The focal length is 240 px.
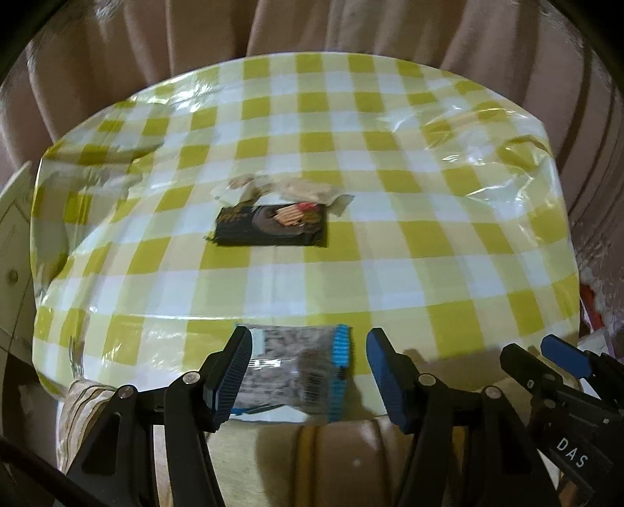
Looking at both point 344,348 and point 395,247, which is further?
point 395,247

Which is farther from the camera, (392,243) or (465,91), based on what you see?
(465,91)

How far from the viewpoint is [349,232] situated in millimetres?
258

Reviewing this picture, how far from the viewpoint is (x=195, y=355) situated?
0.186 meters

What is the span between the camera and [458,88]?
301mm

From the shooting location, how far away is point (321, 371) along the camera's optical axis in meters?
0.158

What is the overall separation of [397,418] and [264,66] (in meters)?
0.580

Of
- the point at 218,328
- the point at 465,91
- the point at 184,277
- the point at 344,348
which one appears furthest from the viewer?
the point at 465,91

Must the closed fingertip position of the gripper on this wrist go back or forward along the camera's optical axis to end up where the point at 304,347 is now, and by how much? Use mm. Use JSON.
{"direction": "forward", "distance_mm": 33}

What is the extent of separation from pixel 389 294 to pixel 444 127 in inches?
13.10

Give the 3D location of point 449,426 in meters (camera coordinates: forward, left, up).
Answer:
(0.049, -0.041, -0.045)

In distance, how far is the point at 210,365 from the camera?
0.274 feet

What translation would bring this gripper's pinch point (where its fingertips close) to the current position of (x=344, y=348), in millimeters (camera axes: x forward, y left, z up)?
(44, -28, -26)

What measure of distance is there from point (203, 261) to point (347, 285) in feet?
0.502

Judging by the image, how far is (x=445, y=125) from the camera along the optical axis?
313 millimetres

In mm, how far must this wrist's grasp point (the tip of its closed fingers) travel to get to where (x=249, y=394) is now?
67

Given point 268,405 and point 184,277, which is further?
point 184,277

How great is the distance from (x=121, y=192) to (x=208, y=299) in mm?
317

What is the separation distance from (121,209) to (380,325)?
431 mm

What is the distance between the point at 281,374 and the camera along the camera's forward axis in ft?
0.496

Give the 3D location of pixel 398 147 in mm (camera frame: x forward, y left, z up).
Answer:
(355, -156, 209)

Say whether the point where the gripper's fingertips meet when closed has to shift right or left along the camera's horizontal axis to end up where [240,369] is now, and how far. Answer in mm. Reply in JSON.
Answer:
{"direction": "left", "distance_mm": 29}

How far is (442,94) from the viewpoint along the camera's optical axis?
324mm

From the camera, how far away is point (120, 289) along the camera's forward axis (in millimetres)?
225

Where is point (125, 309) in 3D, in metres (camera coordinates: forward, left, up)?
(0.211, 0.204, -0.045)

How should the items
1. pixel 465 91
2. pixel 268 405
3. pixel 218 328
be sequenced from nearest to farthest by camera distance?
pixel 268 405, pixel 218 328, pixel 465 91

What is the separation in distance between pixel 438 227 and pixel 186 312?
0.970 ft
